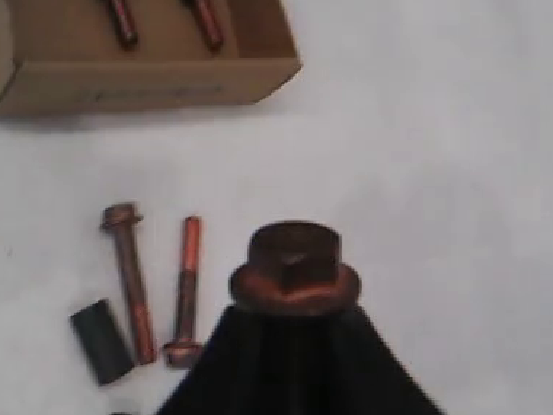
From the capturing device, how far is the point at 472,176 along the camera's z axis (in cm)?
48.3

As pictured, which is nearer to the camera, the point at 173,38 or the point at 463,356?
the point at 173,38

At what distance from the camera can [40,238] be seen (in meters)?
0.320

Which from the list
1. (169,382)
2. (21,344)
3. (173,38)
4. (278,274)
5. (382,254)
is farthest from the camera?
(382,254)

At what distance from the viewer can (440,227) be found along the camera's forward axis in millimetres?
455

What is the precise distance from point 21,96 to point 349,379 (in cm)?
24.7

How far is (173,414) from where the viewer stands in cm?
8.4

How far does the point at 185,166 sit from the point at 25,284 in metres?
0.098

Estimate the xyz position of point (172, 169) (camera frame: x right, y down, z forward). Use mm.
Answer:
(-53, -19, 363)

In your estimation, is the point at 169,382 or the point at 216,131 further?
the point at 216,131

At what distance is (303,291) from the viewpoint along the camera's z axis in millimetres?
101

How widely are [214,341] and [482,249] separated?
0.395m

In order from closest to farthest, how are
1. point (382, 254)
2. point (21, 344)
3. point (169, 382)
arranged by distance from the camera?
point (21, 344), point (169, 382), point (382, 254)

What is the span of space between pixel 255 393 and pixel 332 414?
0.042 ft

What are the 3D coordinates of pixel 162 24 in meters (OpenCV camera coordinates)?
(-0.060, -0.096, 0.370)

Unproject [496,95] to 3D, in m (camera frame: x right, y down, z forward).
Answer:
(0.160, -0.082, 0.518)

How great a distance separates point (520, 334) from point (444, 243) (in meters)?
0.080

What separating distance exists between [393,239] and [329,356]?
1.108ft

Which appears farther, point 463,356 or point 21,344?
point 463,356

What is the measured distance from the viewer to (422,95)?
47.6cm

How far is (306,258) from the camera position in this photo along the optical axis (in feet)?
0.325

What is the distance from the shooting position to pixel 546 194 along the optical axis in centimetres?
52.2

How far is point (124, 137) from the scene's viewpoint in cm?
35.3
